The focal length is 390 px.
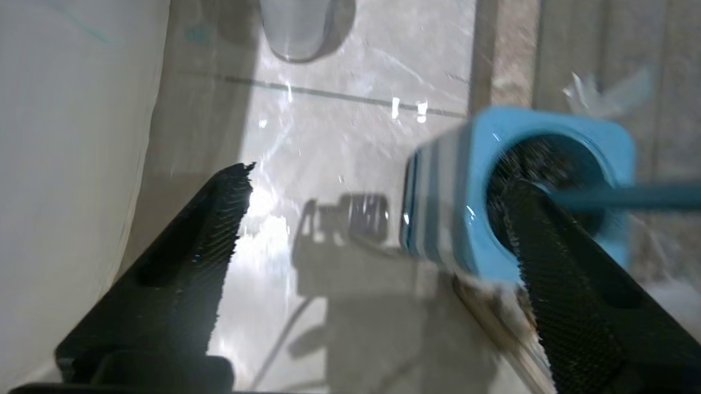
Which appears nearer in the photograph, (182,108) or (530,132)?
(530,132)

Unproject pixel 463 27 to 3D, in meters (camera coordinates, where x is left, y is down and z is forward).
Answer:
(-0.094, -0.143, 0.324)

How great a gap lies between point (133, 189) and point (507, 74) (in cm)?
31.7

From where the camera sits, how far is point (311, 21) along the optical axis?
0.800ft

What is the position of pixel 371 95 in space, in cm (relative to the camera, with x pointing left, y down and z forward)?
(-1.6, -8.3, 31.2)

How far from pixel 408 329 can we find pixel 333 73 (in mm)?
224

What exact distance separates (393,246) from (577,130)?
0.169m

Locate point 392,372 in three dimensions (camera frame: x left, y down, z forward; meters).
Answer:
(-0.036, 0.151, 0.328)

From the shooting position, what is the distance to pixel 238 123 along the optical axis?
0.986 ft

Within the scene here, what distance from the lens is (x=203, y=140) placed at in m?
0.298

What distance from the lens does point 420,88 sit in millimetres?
319

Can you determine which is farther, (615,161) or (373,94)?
(373,94)

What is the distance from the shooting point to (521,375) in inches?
13.27

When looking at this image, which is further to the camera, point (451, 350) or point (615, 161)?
point (451, 350)

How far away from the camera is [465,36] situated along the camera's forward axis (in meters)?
0.325

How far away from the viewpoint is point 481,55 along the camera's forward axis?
328 millimetres

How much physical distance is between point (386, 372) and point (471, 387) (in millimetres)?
79

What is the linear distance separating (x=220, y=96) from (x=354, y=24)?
4.79 inches

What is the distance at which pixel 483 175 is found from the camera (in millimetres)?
200

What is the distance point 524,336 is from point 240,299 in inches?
8.99

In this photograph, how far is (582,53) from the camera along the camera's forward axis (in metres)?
0.289
